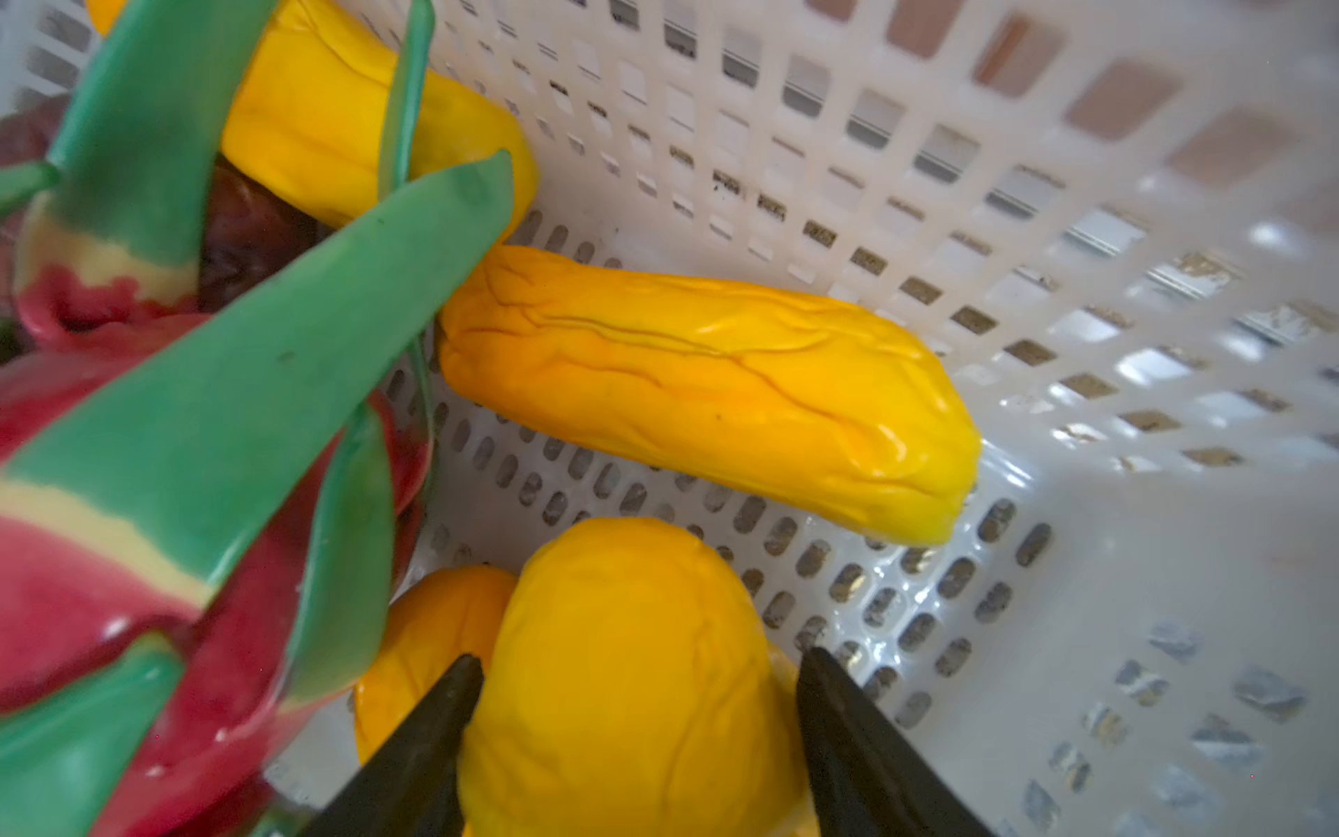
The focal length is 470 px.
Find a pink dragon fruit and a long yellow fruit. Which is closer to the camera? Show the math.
Pink dragon fruit: pixel (109, 543), depth ≈ 5.9 cm
Long yellow fruit: pixel (710, 391), depth ≈ 9.0 cm
Depths: 5.9 < 9.0
Closer to the camera: pink dragon fruit
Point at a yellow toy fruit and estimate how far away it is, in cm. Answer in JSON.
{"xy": [623, 724], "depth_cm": 7.1}
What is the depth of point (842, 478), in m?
0.087
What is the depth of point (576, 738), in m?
0.070
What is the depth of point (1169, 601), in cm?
9.2
